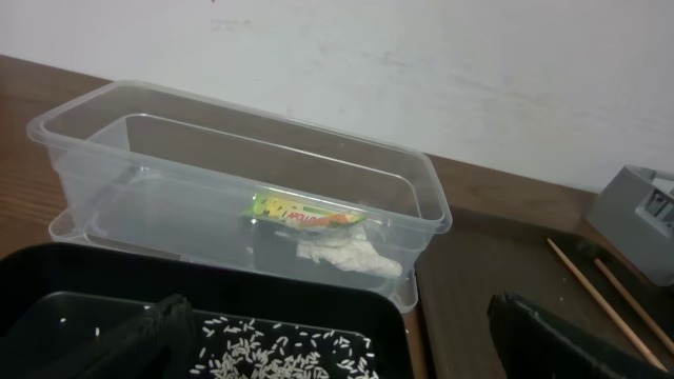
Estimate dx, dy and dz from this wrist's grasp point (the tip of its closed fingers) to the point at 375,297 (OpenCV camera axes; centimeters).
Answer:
(2.8, 4.9, 16.7)

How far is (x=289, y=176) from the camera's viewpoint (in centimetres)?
38.3

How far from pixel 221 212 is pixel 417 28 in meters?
0.418

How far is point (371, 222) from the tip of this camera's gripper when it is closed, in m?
0.169

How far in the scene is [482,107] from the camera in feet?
1.894

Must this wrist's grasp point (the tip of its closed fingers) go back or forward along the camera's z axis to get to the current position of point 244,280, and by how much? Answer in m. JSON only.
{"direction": "forward", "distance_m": 0.156}

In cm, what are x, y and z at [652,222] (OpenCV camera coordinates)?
(42.5, 4.4, 46.0)

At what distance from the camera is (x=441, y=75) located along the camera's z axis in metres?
0.550

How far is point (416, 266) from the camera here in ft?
1.183

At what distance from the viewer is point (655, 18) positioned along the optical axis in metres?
0.504

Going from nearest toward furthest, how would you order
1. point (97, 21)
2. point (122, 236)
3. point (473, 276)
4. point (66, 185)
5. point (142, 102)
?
point (66, 185) < point (122, 236) < point (142, 102) < point (473, 276) < point (97, 21)

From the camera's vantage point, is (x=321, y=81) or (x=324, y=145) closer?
(x=324, y=145)

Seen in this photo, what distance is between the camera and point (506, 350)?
8.2 centimetres

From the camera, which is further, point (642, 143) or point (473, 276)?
point (642, 143)

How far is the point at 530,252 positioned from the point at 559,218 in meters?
0.151

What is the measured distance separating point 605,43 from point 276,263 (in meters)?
0.592

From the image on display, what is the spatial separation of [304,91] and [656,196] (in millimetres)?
530

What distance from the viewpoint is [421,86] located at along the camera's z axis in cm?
56.1

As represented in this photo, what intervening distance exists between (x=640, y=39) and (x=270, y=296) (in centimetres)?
65.4

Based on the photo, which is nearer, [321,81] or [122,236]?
[122,236]

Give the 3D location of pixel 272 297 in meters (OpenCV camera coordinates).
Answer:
(-0.051, 0.081, 0.259)

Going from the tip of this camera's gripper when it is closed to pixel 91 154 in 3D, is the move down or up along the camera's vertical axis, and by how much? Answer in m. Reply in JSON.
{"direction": "up", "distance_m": 0.059}

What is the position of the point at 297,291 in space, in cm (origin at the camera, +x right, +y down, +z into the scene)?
(-3.2, 7.6, 25.8)

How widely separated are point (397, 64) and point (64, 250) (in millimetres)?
483

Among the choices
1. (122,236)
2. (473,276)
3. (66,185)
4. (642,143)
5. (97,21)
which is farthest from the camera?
(642,143)

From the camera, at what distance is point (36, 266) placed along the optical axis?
22.7 cm

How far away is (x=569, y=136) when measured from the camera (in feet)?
1.973
